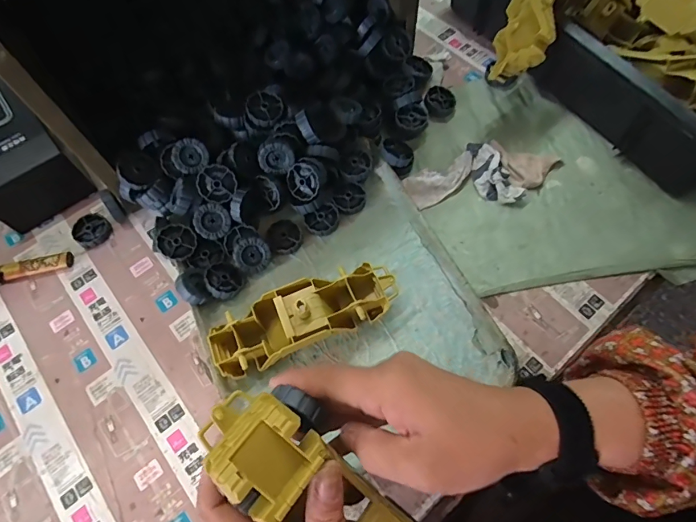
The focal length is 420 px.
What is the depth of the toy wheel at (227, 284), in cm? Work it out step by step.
Opposite edges: (203, 280), (246, 280)
True size ≈ 4.4 cm
Apparent size = 246 - 203 = 43 px
Depth = focal length · true size / apparent size = 420 · 4.4 / 43 = 43.0 cm
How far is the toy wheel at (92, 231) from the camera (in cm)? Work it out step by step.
Opposite edges: (78, 243), (104, 217)
True size ≈ 4.3 cm
Apparent size = √((104 - 78)² + (243 - 217)²) = 37 px
Depth = focal length · true size / apparent size = 420 · 4.3 / 37 = 48.8 cm
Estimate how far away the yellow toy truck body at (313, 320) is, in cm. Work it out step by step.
Opposite edges: (212, 360), (394, 277)
True size ≈ 19.2 cm
Apparent size = √((394 - 212)² + (360 - 277)²) = 200 px
Depth = focal length · true size / apparent size = 420 · 19.2 / 200 = 40.3 cm
